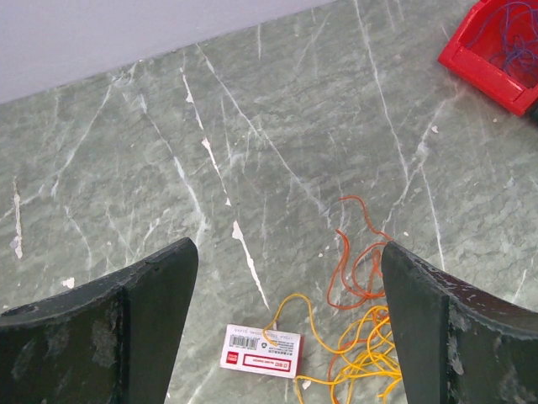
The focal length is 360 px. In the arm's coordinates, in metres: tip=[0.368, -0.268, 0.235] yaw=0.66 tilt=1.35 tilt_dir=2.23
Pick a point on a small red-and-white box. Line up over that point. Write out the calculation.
Small red-and-white box: pixel (250, 355)
Where the gripper would land: (299, 325)
Offset right in the image ≈ -0.043 m
Offset up in the image ≈ -0.028 m
Image right, in the arm's axes = (cos(yaw), sin(yaw)) = (cos(0.66), sin(0.66)) = (0.790, 0.613)
Image up, in the arm's axes = (-sin(yaw), cos(yaw)) = (-0.613, 0.790)
Move = offset right × image right + offset up × image up = -0.043 × (0.790, 0.613) + (-0.028) × (-0.613, 0.790) = (-0.017, -0.048) m
Goal = tip + move = (0.368, -0.268) + (-0.017, -0.048) = (0.351, -0.316) m
Length of the move = √((-0.017)² + (-0.048)²) = 0.051 m
Lined up to begin with (within 0.02 m)? 0.051 ≥ 0.02, so no
